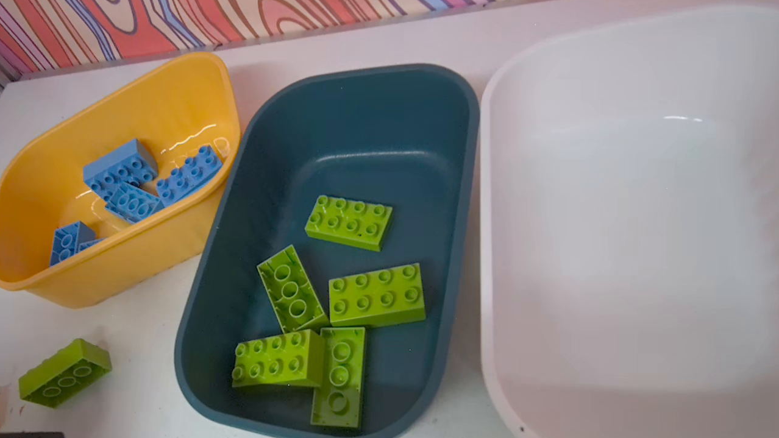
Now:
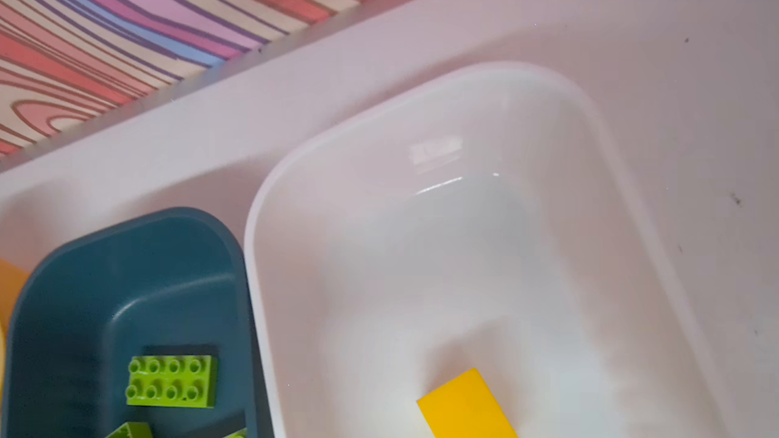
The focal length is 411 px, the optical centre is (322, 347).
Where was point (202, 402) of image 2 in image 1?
[374, 241]
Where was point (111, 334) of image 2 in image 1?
[301, 178]
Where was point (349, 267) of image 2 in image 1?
[537, 169]
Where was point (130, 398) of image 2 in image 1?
[309, 226]
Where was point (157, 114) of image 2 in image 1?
[382, 31]
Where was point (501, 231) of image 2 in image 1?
[692, 167]
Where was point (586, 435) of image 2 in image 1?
[738, 339]
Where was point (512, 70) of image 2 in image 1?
[767, 8]
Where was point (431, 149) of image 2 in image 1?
[654, 77]
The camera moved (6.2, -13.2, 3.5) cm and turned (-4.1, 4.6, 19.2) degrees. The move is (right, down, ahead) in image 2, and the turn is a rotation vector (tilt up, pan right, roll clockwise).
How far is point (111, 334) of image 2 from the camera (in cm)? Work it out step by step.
In image 1: (301, 178)
Lens distortion: small, but non-square pixels can throw off triangulation
Depth by eye ≈ 30.2 cm
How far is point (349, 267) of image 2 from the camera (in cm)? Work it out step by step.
In image 1: (537, 169)
Lens distortion: small, but non-square pixels can throw off triangulation
Depth by eye ≈ 25.4 cm
